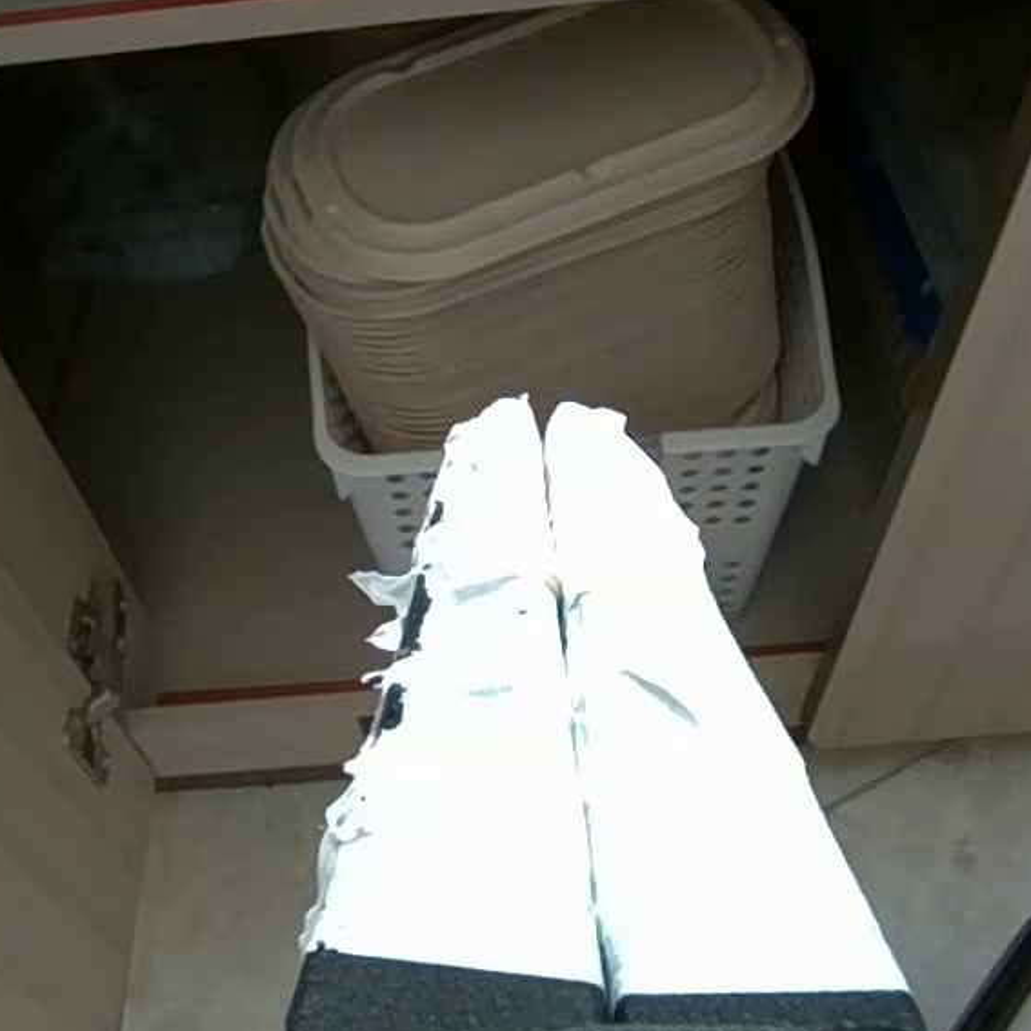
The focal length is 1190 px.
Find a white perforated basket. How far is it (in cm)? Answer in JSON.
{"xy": [735, 464], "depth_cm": 59.7}
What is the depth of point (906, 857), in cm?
72.9
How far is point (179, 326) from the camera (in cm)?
94.8
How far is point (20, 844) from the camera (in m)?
0.563
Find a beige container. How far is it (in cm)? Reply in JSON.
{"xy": [517, 206], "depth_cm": 50.1}
